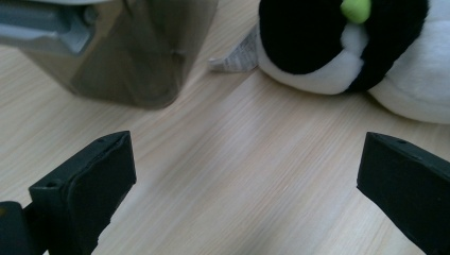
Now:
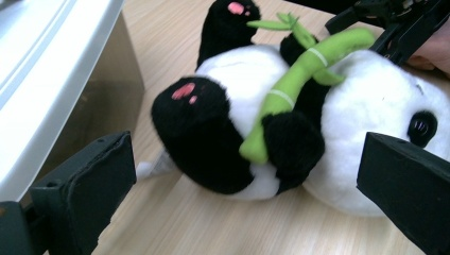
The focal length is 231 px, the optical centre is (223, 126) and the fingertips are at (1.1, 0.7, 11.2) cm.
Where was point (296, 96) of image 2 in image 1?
out of view
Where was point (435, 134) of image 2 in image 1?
out of view
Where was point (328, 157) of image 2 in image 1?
[422, 41]
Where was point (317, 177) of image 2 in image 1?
[403, 67]
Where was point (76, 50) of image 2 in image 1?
out of view
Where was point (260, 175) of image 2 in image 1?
[349, 47]
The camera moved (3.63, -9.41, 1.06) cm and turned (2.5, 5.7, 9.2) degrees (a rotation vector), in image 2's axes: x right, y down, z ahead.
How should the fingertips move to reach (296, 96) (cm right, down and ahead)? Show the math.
In image 1: out of view, so can't triangulate
Estimated depth ≈ 15.9 cm
Right of the camera = (x - centre x) * depth / focal length = (296 - 223) * 15.9 / 231 = 5.0 cm
Down from the camera = (y - centre y) * depth / focal length = (96 - 126) * 15.9 / 231 = -2.1 cm
Offset = (right, down, depth) - fingertips = (5.0, -2.1, 15.9) - (1.1, 0.7, 11.2) = (3.9, -2.8, 4.7) cm
Between the fingers? no
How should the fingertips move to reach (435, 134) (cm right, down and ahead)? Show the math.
In image 1: out of view, so can't triangulate
Estimated depth ≈ 15.7 cm
Right of the camera ≈ 14.6 cm
Down from the camera ≈ 0.5 cm
Offset = (right, down, depth) - fingertips = (14.6, 0.5, 15.7) - (1.1, 0.7, 11.2) = (13.5, -0.2, 4.5) cm
Between the fingers? no
